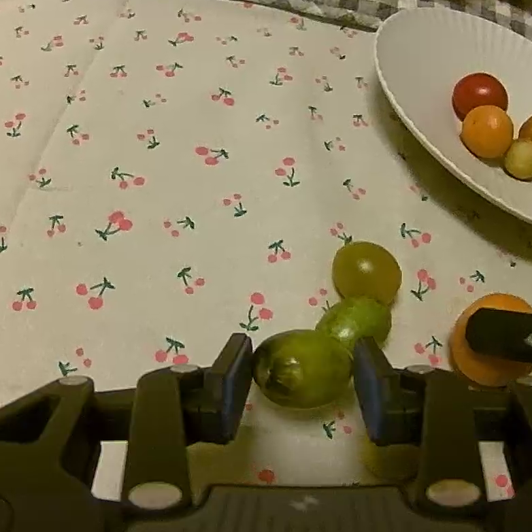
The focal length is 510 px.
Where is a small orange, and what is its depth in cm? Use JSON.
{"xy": [486, 127], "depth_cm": 29.5}
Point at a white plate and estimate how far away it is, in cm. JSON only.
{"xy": [429, 47], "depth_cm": 33.8}
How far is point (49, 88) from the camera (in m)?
0.261
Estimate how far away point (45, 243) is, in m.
0.207
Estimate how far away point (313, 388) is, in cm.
14.8
